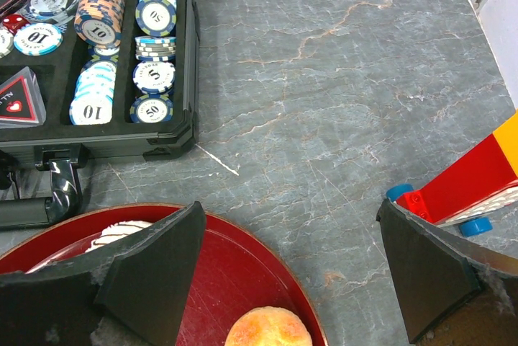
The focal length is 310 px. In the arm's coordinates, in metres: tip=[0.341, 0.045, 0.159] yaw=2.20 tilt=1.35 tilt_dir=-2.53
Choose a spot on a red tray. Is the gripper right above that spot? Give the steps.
Red tray: pixel (244, 280)
Spot straight below the gripper: (278, 259)
Gap right in the picture: about -0.029 m
Gap up in the picture: about -0.015 m
Picture right, in the arm's axes = (cos(yaw), sin(yaw)) = (cos(2.20), sin(2.20)) = (-0.589, 0.808)
Picture up, in the arm's axes = (-sin(yaw), cos(yaw)) = (-0.808, -0.589)
Move = gap right * picture right + gap up * picture up = -0.029 * (-0.589, 0.808) + (-0.015) * (-0.808, -0.589) = (0.029, -0.015) m
Target = tip + move = (0.341, 0.045) + (0.029, -0.015) = (0.370, 0.030) m
Length of the move = sqrt(0.029^2 + (-0.015)^2) = 0.033 m
Lined up (within 0.02 m)? 0.033 >= 0.02, so no
